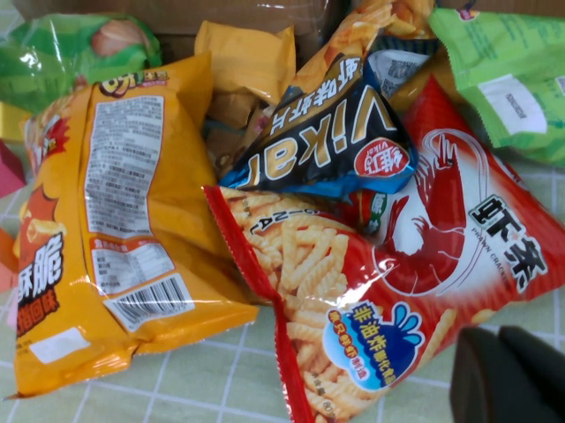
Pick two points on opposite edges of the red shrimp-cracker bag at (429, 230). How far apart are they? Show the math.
True size ≈ 17.2 cm
Edge pixels: (274, 306), (523, 186)
Size in the image = √((523 − 274)² + (306 − 186)²) = 276 px
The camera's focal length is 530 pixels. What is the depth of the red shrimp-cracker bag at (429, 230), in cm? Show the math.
Distance from the camera = focal length × true size ÷ size in the image = 530 × 17.2 ÷ 276 = 33.0 cm
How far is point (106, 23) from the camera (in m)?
0.458
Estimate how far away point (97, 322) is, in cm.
31.0
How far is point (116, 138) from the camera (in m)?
0.351
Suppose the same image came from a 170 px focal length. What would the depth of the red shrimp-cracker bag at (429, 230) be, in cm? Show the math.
Distance from the camera = focal length × true size ÷ size in the image = 170 × 17.2 ÷ 276 = 10.6 cm
